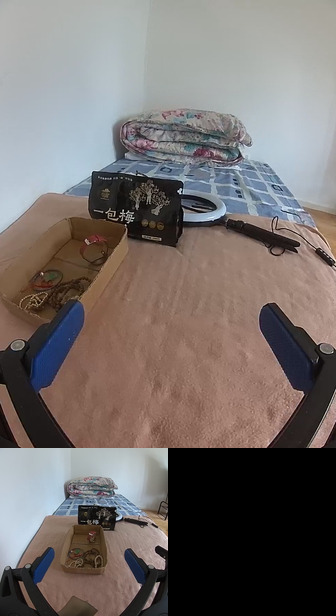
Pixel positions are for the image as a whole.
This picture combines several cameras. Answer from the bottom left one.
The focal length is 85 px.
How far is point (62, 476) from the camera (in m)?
0.961
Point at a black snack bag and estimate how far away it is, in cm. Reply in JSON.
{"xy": [97, 519], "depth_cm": 51.4}
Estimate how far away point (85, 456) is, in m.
1.216
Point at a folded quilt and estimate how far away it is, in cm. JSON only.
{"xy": [92, 488], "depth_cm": 114.1}
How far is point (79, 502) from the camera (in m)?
1.030
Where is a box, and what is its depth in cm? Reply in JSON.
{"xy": [84, 568], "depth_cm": 24.9}
